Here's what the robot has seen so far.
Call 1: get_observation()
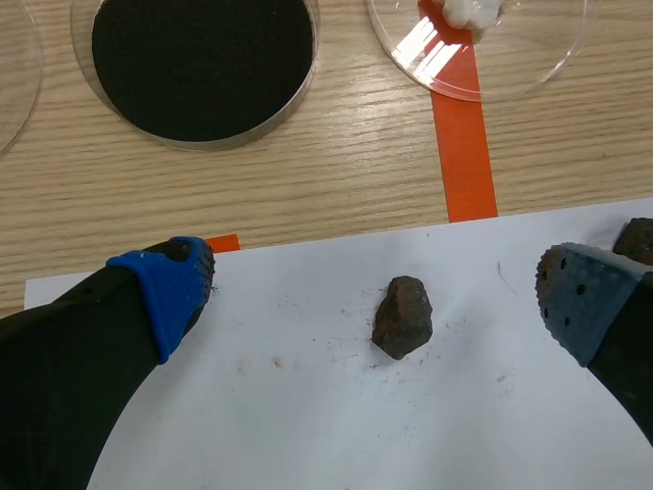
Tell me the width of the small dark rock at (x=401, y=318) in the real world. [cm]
2.1cm
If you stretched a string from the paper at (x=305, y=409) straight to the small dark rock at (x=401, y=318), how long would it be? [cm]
5.4cm
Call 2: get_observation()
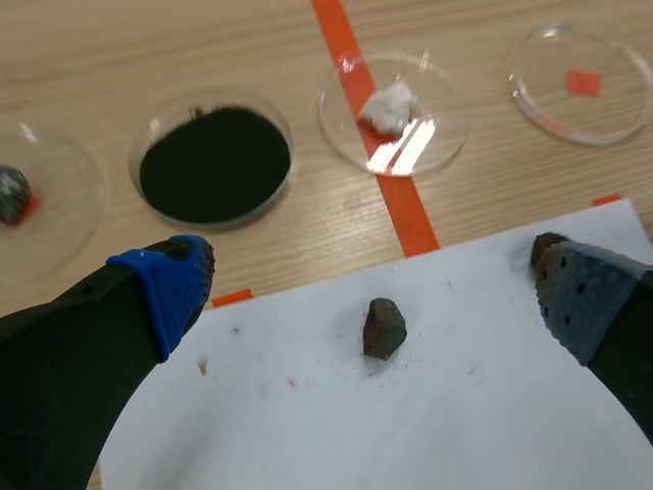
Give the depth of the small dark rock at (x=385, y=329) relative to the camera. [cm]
17.9cm
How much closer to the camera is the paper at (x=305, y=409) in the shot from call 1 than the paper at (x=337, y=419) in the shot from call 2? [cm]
3.2cm
